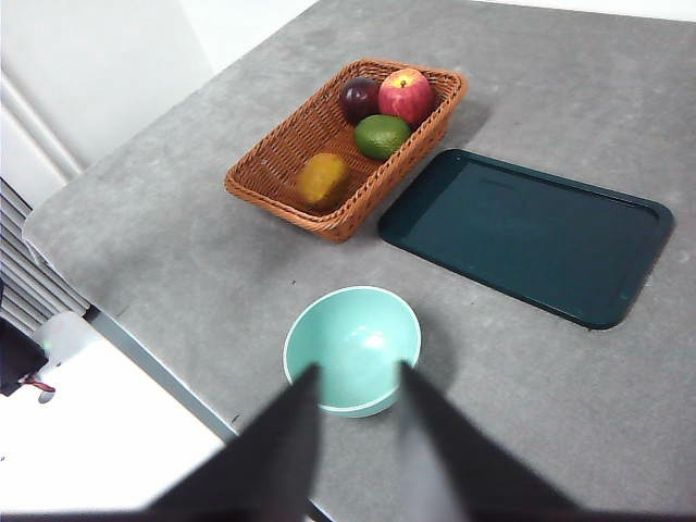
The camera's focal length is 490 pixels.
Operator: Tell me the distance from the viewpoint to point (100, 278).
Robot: About 25 inches
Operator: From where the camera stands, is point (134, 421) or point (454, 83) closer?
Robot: Point (134, 421)
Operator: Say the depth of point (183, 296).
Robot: About 23 inches
